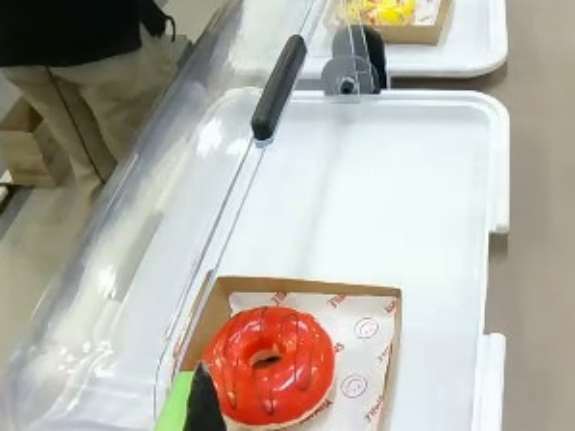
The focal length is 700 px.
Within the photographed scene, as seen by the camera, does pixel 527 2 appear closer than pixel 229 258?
No

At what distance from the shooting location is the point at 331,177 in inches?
24.28

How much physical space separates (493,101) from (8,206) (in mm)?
1819

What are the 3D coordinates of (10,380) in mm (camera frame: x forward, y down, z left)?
(357, 91, 152)

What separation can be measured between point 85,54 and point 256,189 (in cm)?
60.7

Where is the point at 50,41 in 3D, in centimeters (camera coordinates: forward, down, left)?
(107.1, -27.7, 38.9)

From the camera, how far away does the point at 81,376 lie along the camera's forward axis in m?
0.33

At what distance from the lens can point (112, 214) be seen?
0.40 metres

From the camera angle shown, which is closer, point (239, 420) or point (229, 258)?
point (239, 420)

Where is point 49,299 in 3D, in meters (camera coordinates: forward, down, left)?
(0.375, 0.048, 0.134)

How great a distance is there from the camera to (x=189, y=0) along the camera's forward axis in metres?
2.75

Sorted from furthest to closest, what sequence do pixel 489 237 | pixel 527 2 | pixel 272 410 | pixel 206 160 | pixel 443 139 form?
pixel 527 2 > pixel 443 139 > pixel 489 237 > pixel 272 410 > pixel 206 160

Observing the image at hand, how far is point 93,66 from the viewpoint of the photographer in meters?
1.14

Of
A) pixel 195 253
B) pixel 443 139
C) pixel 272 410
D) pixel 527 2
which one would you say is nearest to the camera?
pixel 195 253

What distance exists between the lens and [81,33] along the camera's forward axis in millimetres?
1069

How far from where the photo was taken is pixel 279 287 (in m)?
0.51

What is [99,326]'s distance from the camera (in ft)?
1.12

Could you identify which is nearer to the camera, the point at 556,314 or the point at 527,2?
the point at 556,314

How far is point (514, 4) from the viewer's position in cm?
79.1

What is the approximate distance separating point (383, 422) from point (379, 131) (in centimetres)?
29.7

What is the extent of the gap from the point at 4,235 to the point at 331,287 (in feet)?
5.69

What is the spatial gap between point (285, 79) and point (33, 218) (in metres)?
1.80

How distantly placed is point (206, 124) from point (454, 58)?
1.274 ft
